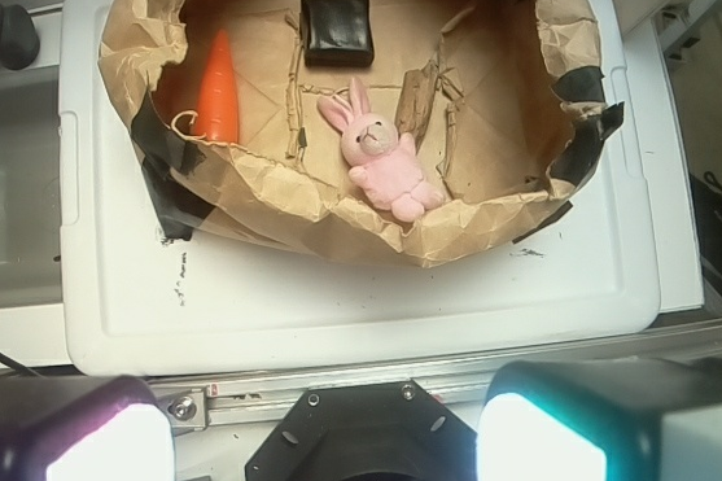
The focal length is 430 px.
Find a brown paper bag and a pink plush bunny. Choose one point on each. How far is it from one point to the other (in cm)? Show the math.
Brown paper bag: at (489, 11), depth ≈ 29.8 cm
Pink plush bunny: at (385, 170), depth ≈ 27.0 cm
Offset in the image plane ≈ 14.7 cm
Depth offset = 29.8 - 27.0 = 2.8 cm
Total distance = √(offset in the image plane² + depth offset²) = √(14.7² + 2.8²) = 15.0 cm
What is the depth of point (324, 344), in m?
0.28
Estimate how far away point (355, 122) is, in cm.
28.0
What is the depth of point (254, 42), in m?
0.30
